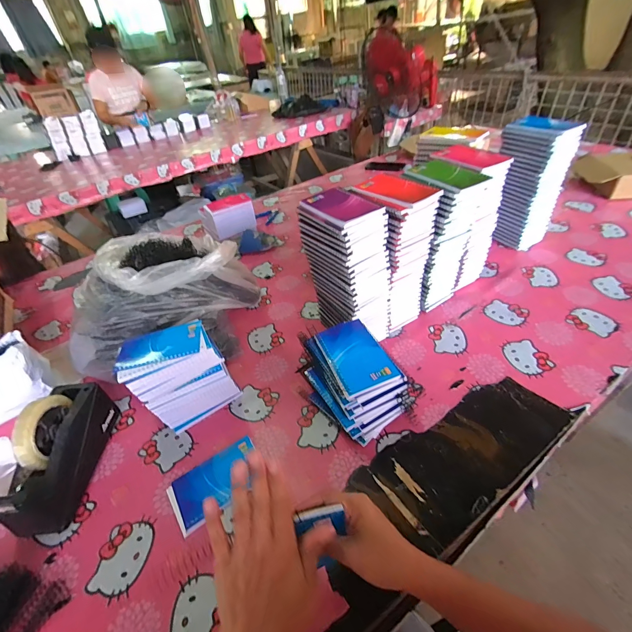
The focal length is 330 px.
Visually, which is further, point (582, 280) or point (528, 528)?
point (528, 528)

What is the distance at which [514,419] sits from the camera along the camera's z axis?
550mm

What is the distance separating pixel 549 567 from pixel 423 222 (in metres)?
1.333

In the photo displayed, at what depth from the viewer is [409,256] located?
62.0cm

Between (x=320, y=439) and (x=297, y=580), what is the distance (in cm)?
24.6

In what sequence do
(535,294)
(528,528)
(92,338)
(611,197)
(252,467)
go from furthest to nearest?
(528,528) → (611,197) → (535,294) → (92,338) → (252,467)

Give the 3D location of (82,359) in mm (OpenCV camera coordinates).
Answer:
(-442, 82, 634)

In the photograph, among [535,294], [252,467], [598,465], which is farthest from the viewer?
[598,465]

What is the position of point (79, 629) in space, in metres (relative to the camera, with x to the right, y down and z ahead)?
(-0.285, 0.379, 0.404)

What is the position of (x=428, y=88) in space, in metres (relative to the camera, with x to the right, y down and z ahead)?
(0.683, -1.384, 2.036)

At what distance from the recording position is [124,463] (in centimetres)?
56.1

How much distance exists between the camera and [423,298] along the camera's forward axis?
73.3 cm

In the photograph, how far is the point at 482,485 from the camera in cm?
47.8

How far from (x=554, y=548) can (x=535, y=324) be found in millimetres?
1018

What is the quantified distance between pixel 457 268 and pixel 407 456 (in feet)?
1.390

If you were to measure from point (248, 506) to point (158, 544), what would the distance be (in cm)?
24.6

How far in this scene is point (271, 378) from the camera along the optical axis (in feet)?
2.177

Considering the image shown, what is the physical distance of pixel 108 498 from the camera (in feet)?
1.708

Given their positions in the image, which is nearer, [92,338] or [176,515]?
[176,515]

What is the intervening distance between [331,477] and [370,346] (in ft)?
0.684

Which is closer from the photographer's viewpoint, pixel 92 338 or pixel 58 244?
pixel 92 338

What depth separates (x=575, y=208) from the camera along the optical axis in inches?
43.35

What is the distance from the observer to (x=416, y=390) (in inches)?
23.86
